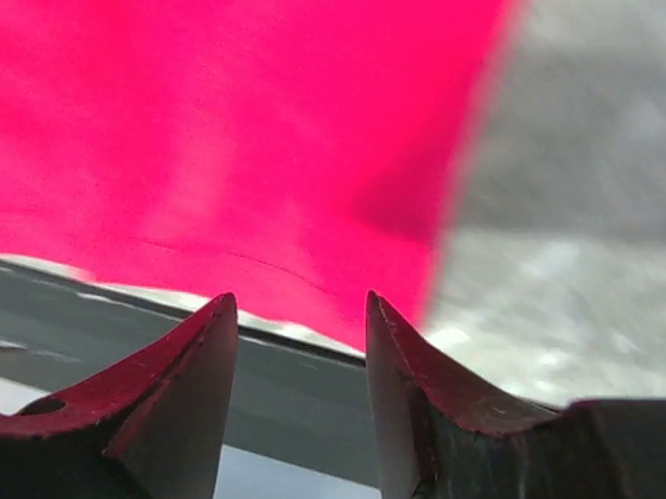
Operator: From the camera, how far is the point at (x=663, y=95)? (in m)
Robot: Maybe 0.126 meters.
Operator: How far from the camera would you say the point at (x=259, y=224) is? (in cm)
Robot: Estimated at 18.1 centimeters.
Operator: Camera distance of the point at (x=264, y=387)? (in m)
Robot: Depth: 0.268 meters.
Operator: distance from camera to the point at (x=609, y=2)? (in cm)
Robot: The depth is 11.5 centimeters.
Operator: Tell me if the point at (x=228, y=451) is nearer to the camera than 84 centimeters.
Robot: yes
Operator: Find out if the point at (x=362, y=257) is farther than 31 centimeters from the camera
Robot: no
